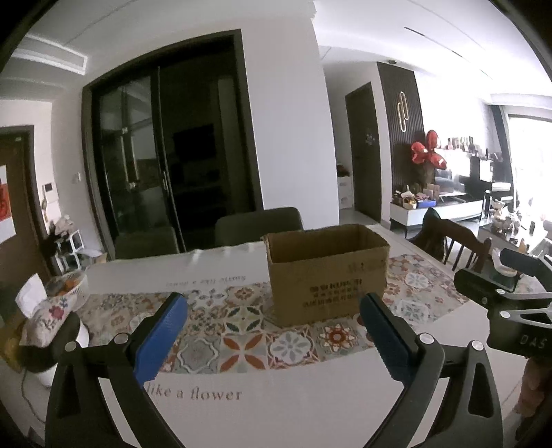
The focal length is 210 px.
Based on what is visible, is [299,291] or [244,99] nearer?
[299,291]

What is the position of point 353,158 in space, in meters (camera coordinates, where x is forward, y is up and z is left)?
(3.342, 1.331, -1.397)

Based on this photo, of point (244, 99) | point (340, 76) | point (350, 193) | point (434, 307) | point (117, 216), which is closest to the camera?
point (434, 307)

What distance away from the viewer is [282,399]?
0.815 ft

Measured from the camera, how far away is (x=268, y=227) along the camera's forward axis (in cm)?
87.4

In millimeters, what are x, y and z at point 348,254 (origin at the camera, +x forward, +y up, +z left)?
(345, -34, -127)

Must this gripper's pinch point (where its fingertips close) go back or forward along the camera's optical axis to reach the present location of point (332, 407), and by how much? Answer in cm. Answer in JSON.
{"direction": "forward", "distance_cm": 9.0}

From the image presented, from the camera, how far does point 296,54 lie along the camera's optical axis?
1.178 metres

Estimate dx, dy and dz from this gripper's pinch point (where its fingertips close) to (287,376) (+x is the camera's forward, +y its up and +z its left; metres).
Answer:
(0.159, -0.197, -0.023)

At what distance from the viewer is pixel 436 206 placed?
83.24 inches

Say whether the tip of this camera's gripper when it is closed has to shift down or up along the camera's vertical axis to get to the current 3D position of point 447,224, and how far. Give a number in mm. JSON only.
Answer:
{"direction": "up", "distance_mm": 73}

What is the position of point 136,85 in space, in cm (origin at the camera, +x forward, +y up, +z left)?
(118.6, 127.7, 117.3)

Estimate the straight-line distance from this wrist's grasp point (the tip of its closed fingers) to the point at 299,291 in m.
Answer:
0.249

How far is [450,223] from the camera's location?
0.608 meters

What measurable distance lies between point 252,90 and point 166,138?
0.776 m

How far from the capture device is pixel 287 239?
0.481 m

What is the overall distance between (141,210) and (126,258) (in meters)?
0.935

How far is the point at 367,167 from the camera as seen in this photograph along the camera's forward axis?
2964 mm

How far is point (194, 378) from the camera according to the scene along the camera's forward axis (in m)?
0.288

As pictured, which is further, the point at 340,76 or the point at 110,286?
the point at 340,76

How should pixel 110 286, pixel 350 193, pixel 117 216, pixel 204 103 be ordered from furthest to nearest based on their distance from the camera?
1. pixel 350 193
2. pixel 117 216
3. pixel 204 103
4. pixel 110 286

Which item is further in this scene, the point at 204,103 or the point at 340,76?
the point at 340,76

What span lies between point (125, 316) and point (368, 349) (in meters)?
0.595

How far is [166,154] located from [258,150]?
76.0cm

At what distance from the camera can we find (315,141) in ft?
4.735

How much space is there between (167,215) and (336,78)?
313.4cm

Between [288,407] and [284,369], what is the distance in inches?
2.99
